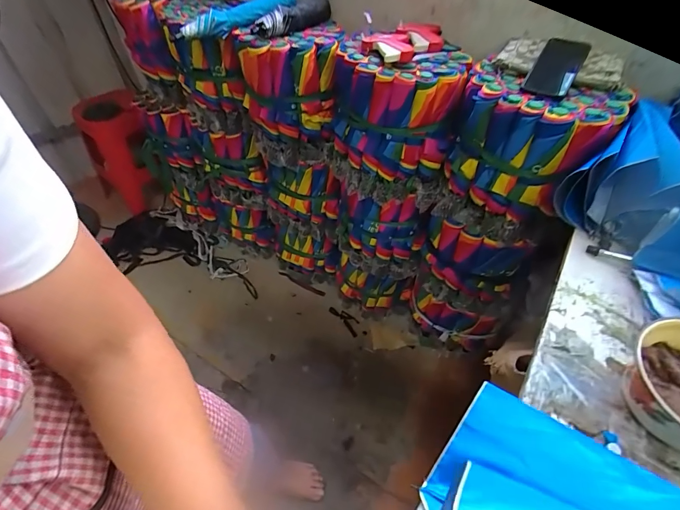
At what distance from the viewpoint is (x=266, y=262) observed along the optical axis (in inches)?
61.59

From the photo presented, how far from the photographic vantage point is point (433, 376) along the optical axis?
1.183 meters

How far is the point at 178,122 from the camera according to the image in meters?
1.286

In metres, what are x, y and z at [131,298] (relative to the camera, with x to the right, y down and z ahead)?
(-0.164, 0.035, 0.282)

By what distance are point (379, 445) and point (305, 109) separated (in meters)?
0.957

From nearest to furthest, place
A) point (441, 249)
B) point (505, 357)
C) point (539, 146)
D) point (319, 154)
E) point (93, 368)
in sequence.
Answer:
point (93, 368) → point (539, 146) → point (505, 357) → point (441, 249) → point (319, 154)

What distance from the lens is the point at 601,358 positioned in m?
0.449

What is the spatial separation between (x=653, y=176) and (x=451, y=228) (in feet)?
1.281

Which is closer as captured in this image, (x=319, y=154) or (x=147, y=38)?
(x=319, y=154)

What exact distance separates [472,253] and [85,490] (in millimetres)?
801

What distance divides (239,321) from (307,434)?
49.8 cm

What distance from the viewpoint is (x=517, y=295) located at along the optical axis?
97.5cm

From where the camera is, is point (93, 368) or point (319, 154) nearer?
point (93, 368)

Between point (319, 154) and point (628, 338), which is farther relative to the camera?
point (319, 154)

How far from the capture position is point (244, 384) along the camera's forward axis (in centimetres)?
120.8

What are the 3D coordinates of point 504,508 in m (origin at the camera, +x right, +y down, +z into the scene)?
(0.112, 0.173, 0.245)

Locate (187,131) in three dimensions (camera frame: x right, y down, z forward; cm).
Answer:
(-55.2, -44.4, 129.2)

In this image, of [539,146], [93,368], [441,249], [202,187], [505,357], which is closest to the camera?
[93,368]

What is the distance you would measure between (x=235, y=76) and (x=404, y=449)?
45.87 inches

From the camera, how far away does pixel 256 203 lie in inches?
52.17

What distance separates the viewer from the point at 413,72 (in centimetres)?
69.9

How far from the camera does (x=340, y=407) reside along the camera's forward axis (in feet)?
3.755

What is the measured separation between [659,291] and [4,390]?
2.209 feet
